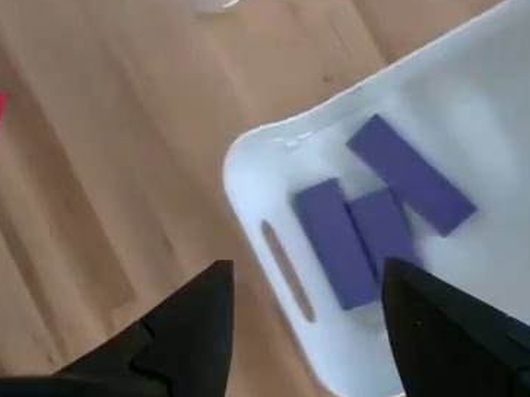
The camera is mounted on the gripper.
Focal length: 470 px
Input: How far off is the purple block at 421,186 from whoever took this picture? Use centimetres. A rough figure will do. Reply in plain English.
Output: The camera is separated from the purple block at 421,186 by 26 centimetres.
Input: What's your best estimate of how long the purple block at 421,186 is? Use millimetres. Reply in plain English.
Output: At its longest, the purple block at 421,186 measures roughly 75 millimetres.
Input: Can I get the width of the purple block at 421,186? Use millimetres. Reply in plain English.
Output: The purple block at 421,186 is approximately 24 millimetres in width.
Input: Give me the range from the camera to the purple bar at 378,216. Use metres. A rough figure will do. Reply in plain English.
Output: Along the camera's viewing axis, the purple bar at 378,216 is 0.27 metres out.
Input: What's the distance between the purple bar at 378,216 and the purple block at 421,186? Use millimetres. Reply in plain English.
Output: Going straight from the purple bar at 378,216 to the purple block at 421,186 covers 29 millimetres.
